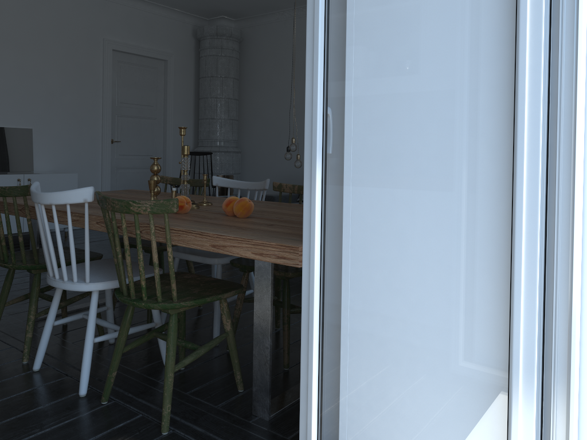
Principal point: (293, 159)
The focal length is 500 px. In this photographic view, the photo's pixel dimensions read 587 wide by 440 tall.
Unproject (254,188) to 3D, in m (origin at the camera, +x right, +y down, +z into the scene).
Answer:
(-0.24, 0.17, 3.05)

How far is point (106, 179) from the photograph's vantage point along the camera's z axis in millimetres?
6683

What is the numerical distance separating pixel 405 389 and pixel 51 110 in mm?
13138

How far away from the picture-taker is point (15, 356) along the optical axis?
7.89ft

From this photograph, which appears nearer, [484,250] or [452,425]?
[452,425]

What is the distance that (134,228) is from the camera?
192 centimetres

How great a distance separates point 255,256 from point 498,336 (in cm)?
1616

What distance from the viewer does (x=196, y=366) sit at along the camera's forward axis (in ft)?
7.62

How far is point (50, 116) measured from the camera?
609cm

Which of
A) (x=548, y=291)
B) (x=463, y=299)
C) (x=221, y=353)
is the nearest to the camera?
(x=548, y=291)

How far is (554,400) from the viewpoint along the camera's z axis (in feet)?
3.19

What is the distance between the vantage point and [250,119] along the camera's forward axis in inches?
311

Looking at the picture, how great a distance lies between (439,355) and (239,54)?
11855mm

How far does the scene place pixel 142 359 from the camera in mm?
2388

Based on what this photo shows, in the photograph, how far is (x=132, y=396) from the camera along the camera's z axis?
2.02m

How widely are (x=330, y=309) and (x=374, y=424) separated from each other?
3375mm

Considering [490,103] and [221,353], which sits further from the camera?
[490,103]

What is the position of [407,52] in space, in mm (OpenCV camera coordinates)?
(3751, -3544, 16640)

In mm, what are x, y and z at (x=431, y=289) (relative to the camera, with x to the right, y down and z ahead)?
(4379, 4124, 16034)

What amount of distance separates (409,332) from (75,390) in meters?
14.9

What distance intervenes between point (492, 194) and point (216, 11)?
40.1ft

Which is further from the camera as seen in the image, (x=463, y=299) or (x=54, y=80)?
(x=463, y=299)

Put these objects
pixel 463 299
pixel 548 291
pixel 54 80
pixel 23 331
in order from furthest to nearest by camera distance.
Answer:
pixel 463 299 > pixel 54 80 > pixel 23 331 > pixel 548 291
